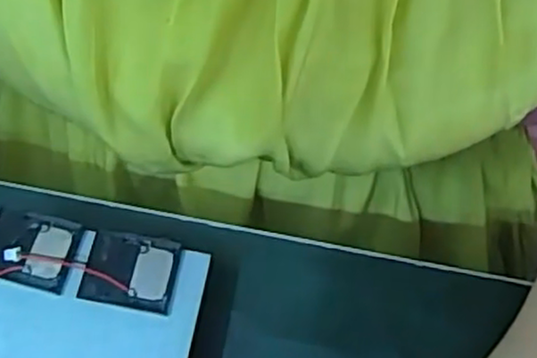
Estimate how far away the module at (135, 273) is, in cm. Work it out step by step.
Edges: (86, 263), (175, 280)
True size ≈ 3.1 cm
Apparent size = √((175 − 86)² + (280 − 263)²) = 91 px
Focal length ≈ 690 px
Depth = focal length × true size / apparent size = 690 × 3.1 / 91 = 23.5 cm
